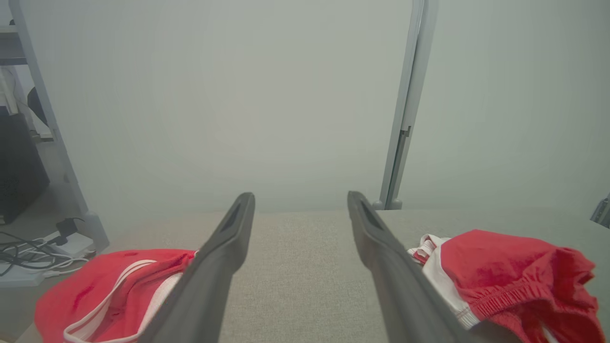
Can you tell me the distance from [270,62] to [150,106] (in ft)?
1.121

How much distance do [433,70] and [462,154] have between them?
1.000 feet

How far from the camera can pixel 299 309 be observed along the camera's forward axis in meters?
0.283

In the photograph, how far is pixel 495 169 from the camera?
2.679ft

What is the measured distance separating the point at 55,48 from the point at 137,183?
0.384 metres

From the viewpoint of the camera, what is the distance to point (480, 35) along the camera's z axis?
2.076 feet

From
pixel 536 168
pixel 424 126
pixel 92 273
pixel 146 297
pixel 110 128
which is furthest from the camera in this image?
pixel 536 168

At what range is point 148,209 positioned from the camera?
2.420 ft

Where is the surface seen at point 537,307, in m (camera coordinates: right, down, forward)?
(0.242, 0.130, 0.228)

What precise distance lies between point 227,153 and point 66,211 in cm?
117.5

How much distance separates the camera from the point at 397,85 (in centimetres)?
67.3

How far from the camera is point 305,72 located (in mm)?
631

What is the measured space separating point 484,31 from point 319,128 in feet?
1.759

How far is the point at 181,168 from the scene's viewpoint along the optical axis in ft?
2.286

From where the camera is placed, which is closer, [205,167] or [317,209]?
[205,167]

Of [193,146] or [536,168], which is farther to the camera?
[536,168]

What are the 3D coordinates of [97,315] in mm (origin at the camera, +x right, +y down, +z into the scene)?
(-184, 120, 199)

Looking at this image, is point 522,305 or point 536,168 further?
point 536,168

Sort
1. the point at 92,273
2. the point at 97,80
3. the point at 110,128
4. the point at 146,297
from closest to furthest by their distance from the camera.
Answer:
the point at 146,297 → the point at 92,273 → the point at 97,80 → the point at 110,128

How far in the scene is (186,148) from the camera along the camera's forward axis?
0.674 metres

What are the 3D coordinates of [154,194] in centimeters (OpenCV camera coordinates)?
(-46.5, 3.9, 71.9)

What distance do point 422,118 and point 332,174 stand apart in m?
0.330

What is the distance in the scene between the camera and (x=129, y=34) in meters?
0.544
